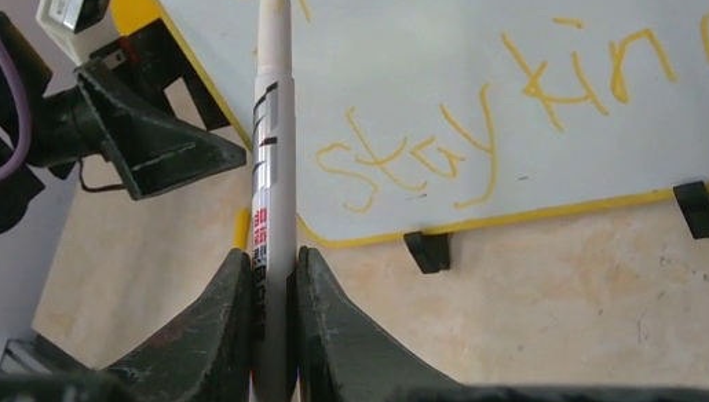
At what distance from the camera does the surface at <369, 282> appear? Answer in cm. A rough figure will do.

45

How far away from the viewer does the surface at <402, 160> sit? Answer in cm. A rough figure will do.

37

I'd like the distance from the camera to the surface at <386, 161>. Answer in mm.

379

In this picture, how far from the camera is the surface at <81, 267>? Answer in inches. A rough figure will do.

29

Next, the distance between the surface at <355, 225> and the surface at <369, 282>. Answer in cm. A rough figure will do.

5

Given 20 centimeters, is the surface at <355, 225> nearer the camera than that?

No

